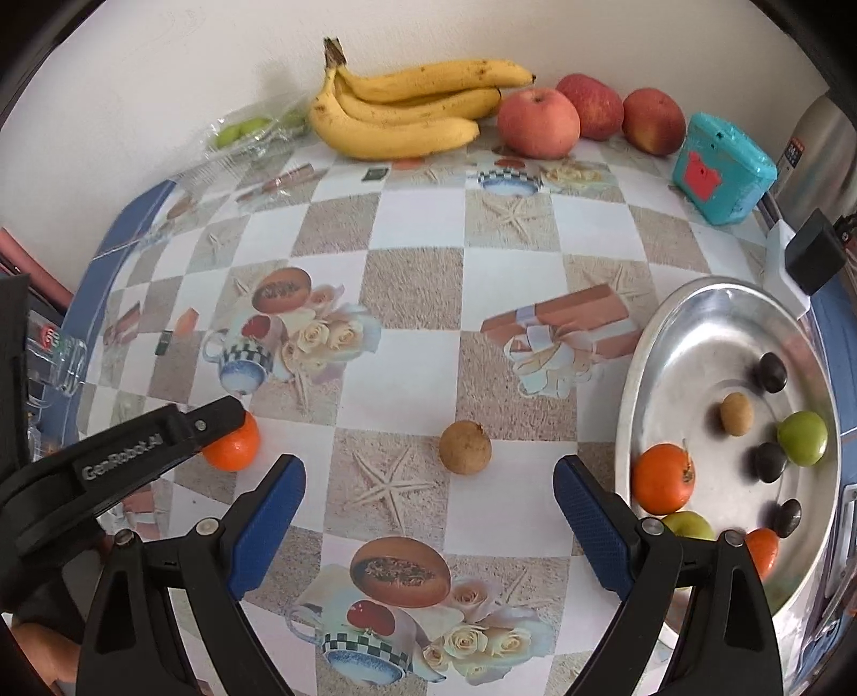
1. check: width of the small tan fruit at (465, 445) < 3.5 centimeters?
yes
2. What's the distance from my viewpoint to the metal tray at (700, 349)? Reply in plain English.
15.7 centimeters, roughly.
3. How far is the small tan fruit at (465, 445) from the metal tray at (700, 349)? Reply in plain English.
Roughly 16.6 centimeters in a straight line.
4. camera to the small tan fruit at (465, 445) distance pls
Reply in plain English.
The small tan fruit at (465, 445) sits about 14.3 centimeters away.
